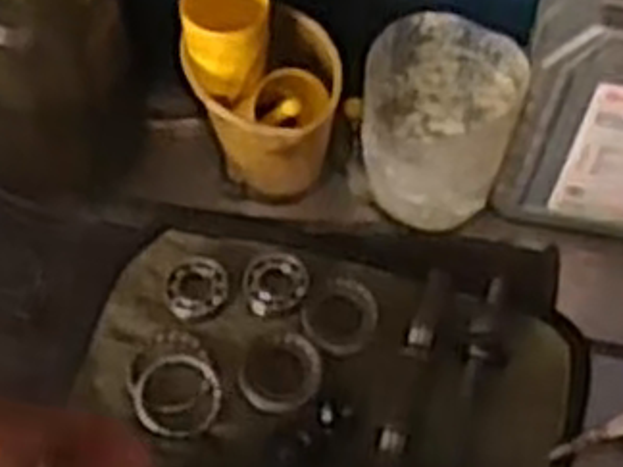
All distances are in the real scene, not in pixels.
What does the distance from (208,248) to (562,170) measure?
0.171 metres

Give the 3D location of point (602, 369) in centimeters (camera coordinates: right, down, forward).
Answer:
(13.7, 6.4, 66.5)

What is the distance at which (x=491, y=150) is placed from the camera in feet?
2.106

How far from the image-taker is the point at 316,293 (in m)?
0.654

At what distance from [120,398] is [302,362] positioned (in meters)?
0.085

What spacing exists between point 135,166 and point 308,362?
0.475 ft

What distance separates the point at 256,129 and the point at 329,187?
0.239ft

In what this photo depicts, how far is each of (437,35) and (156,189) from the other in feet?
0.534

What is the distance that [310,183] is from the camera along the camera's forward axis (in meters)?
0.690

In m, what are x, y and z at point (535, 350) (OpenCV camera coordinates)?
(0.104, 0.054, 0.653)

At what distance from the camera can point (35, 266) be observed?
672mm

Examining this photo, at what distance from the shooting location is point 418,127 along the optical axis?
69.2cm

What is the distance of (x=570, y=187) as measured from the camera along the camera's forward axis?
660mm

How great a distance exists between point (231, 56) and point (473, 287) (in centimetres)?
15.8

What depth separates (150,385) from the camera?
63.4 centimetres

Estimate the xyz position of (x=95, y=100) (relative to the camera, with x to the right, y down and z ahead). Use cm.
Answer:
(-9.9, -6.1, 63.4)

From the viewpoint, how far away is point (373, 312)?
648 mm

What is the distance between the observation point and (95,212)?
0.677 metres
